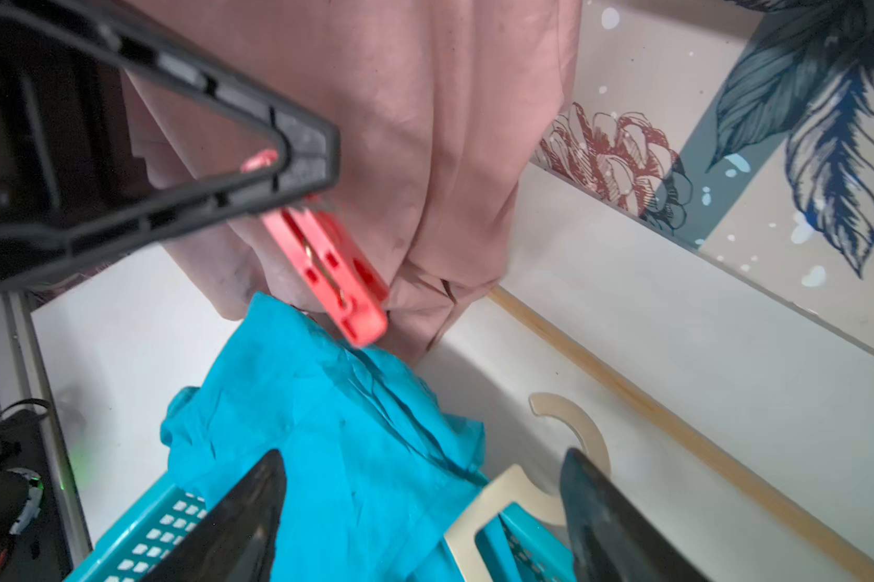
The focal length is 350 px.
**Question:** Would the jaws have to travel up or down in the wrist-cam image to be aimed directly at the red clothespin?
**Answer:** up

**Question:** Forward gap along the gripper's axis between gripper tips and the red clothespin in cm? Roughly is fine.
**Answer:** 2 centimetres

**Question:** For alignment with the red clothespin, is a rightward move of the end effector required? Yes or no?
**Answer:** no

